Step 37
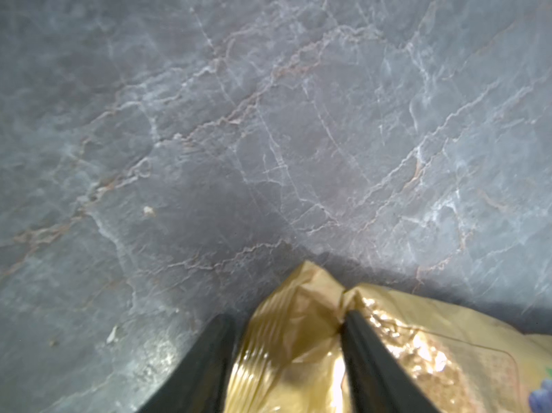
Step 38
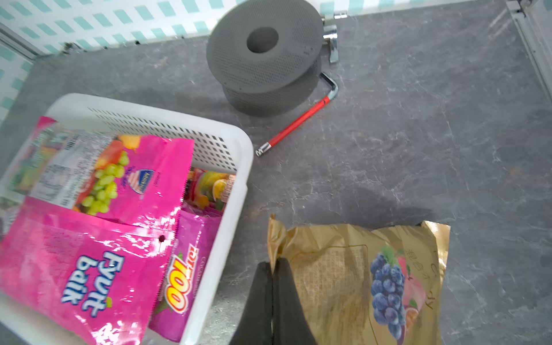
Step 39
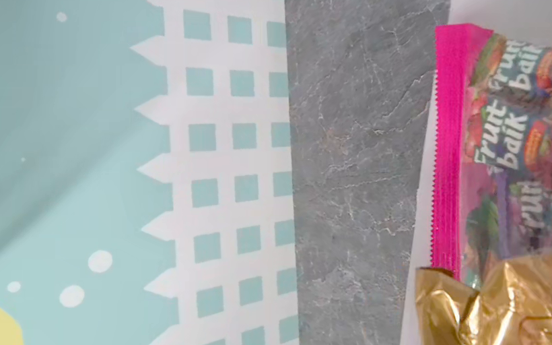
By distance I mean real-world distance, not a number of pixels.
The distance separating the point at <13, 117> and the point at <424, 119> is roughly 381 mm.
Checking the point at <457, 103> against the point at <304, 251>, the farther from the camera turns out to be the point at <304, 251>.
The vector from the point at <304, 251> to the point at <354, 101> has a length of 184 mm.
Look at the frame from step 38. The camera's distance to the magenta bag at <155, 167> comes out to 232 mm.
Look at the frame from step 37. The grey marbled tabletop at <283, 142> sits 98 mm from the camera.
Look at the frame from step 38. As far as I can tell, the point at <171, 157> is 235 mm from the camera.
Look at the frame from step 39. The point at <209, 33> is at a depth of 562 mm.
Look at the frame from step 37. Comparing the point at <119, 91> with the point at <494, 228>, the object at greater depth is the point at <494, 228>.
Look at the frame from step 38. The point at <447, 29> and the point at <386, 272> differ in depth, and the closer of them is the point at <386, 272>.
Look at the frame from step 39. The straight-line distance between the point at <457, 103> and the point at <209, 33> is 439 mm.
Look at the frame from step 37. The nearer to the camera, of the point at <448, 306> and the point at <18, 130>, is the point at <18, 130>.
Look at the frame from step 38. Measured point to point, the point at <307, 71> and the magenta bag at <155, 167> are 252 mm apart.
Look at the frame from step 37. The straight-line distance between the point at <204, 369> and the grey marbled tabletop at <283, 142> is 80 mm.
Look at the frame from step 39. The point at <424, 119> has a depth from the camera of 334 mm.
